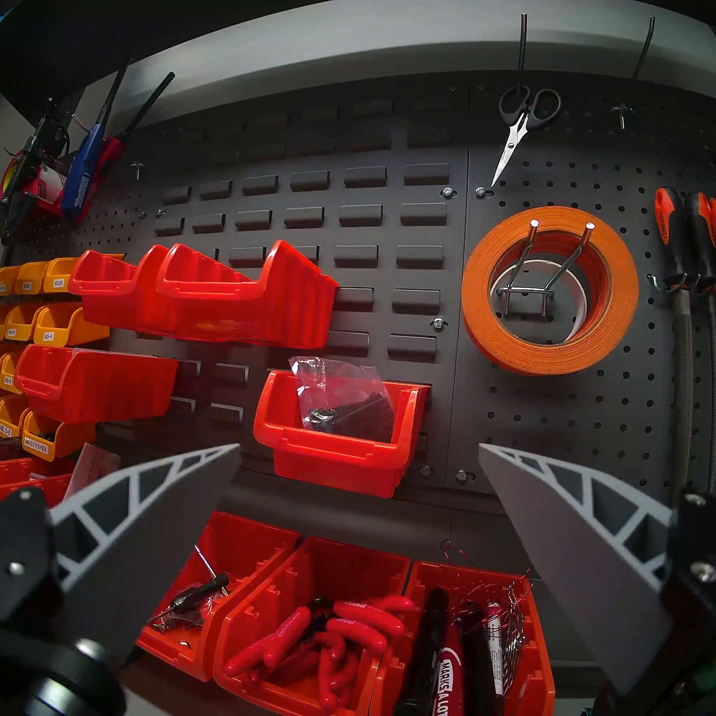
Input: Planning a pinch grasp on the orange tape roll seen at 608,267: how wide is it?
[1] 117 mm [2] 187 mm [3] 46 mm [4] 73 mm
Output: [1] 117 mm
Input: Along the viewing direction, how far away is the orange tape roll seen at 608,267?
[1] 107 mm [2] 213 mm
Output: [2] 213 mm
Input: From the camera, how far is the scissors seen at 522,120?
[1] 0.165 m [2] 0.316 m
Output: [2] 0.316 m
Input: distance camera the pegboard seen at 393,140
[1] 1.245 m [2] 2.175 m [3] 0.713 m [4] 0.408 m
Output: [4] 0.408 m
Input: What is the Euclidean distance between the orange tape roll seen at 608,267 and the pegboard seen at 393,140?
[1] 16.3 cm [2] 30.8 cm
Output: [2] 30.8 cm
